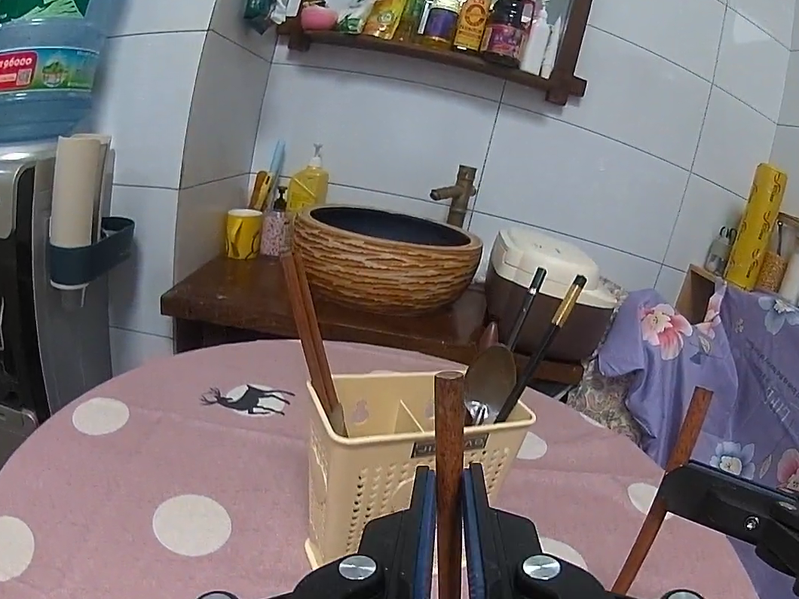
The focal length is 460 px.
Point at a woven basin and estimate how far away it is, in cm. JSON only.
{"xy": [389, 255], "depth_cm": 74.9}
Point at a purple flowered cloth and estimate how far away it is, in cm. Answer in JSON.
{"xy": [788, 383], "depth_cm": 81.4}
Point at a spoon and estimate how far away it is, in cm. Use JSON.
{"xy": [492, 376], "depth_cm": 32.4}
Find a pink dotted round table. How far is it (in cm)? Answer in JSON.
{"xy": [95, 534], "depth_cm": 27.3}
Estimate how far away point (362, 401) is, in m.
0.314
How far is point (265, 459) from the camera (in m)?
0.423
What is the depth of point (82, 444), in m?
0.350
